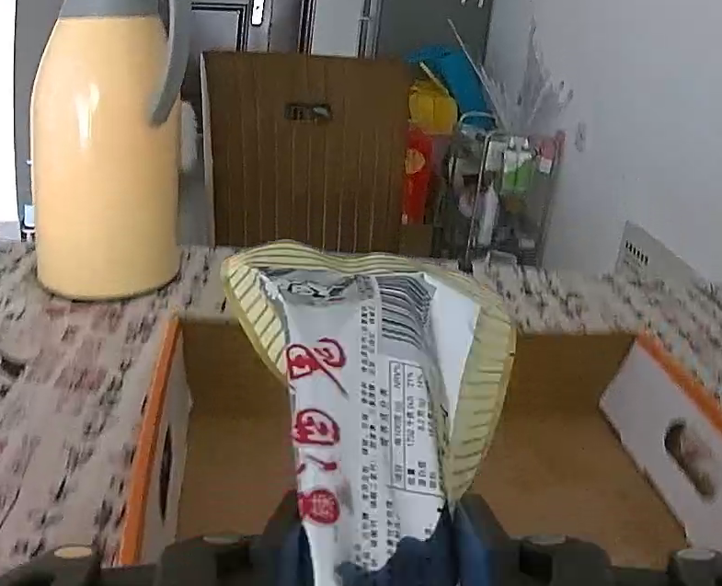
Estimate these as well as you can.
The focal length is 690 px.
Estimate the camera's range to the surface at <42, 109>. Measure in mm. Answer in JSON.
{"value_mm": 534}

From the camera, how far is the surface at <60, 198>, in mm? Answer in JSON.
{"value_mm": 555}

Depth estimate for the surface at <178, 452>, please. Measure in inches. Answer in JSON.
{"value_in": 15.0}

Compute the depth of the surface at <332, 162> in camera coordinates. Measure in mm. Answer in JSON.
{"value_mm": 1255}

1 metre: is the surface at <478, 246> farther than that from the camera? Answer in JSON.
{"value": true}

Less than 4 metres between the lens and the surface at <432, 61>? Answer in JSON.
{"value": true}

